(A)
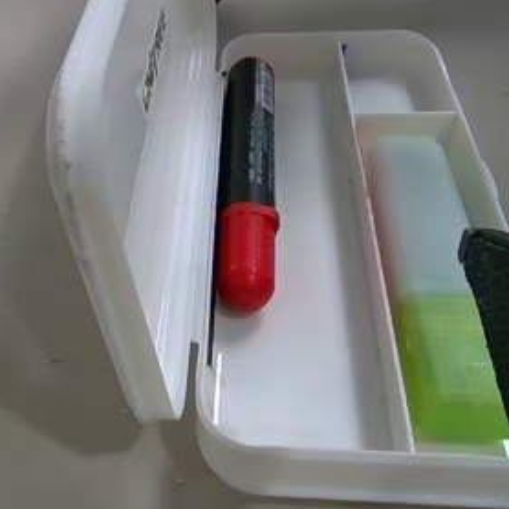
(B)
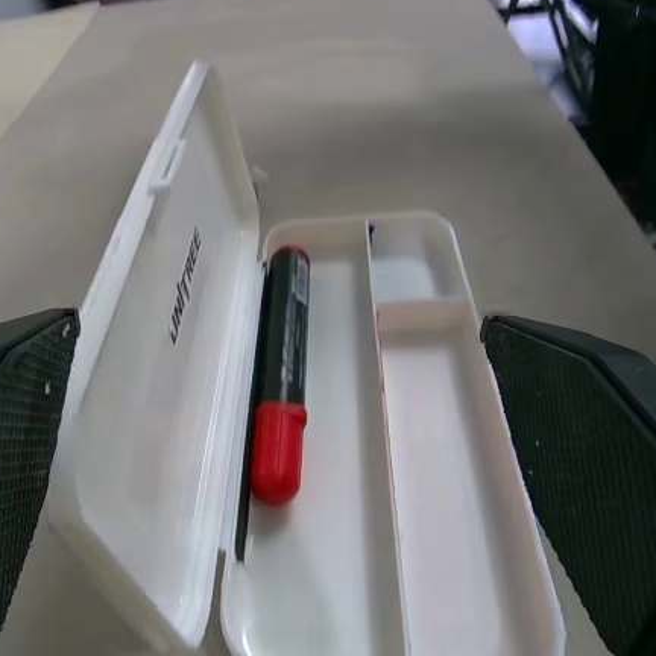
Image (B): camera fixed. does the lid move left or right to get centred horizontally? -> Right
